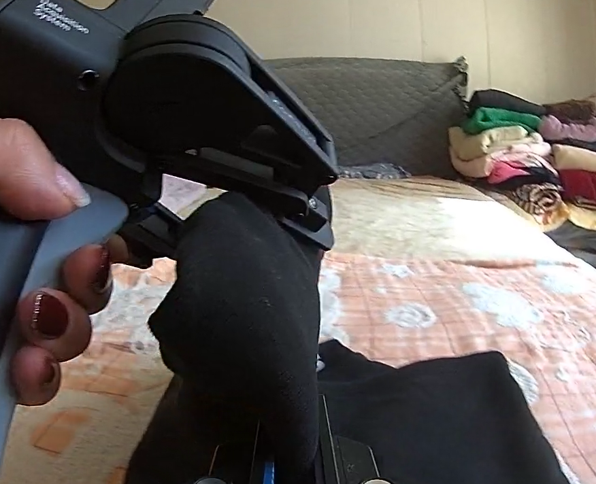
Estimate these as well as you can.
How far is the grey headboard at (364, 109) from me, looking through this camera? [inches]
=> I'd say 78.9 in.
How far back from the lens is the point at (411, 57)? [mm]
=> Close to 2130 mm.
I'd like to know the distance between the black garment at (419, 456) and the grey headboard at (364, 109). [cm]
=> Roughly 197.4 cm in a straight line.
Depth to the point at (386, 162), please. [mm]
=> About 2007 mm.
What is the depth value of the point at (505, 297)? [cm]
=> The depth is 51.4 cm.
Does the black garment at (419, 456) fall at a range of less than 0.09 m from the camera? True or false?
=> False.
